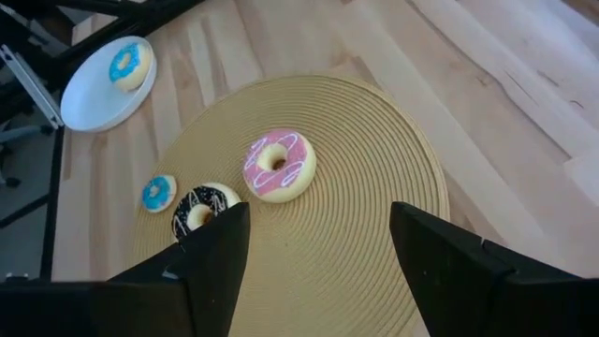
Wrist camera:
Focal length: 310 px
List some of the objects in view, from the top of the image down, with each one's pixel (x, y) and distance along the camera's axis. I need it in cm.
1. blue frosted donut: [127, 59], 49.3 cm
2. white plate: [90, 102], 52.4 cm
3. pink frosted donut: [278, 167], 34.1 cm
4. blue frosted donut: [158, 194], 37.8 cm
5. black frosted donut: [206, 201], 33.2 cm
6. round woven placemat: [322, 262], 29.2 cm

